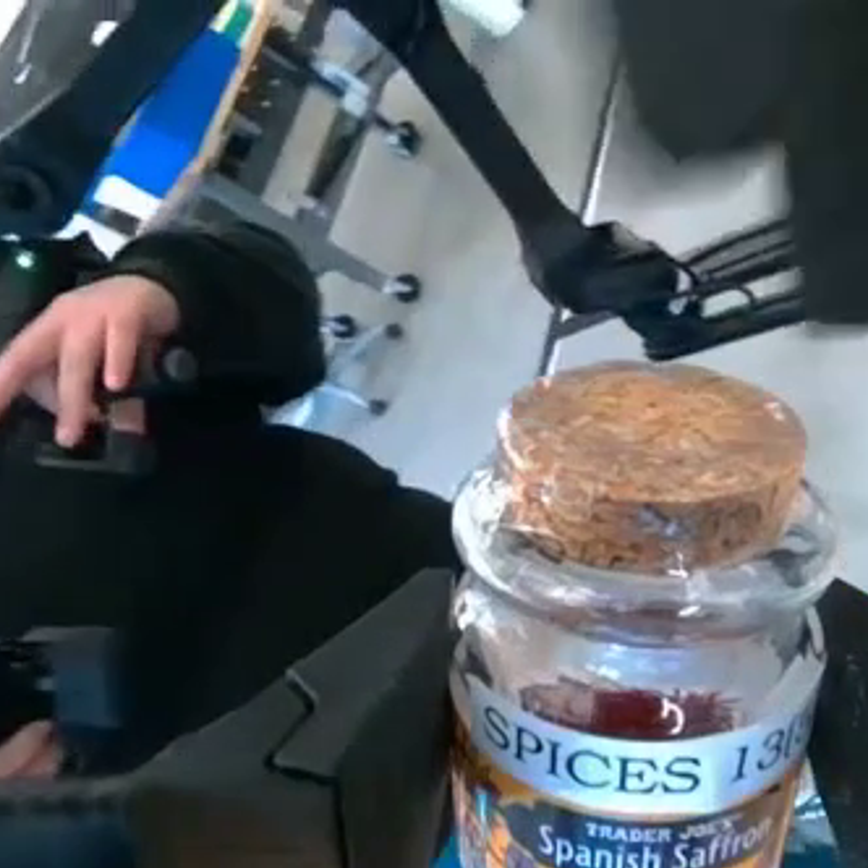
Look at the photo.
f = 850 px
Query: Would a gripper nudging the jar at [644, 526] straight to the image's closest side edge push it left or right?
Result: right
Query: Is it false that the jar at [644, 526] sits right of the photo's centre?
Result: no
